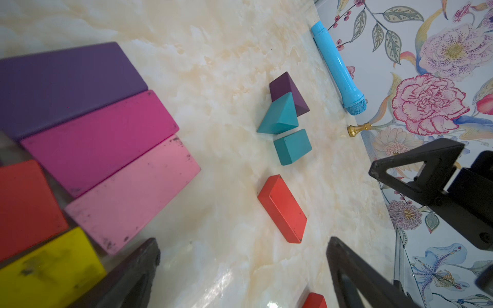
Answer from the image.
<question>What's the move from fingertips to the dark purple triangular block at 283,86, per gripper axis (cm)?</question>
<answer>right: 4.8 centimeters, up: 5.8 centimeters, forward: 16.1 centimeters</answer>
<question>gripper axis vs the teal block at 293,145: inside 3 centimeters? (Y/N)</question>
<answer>N</answer>
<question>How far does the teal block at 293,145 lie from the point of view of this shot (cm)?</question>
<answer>20.6 centimeters</answer>
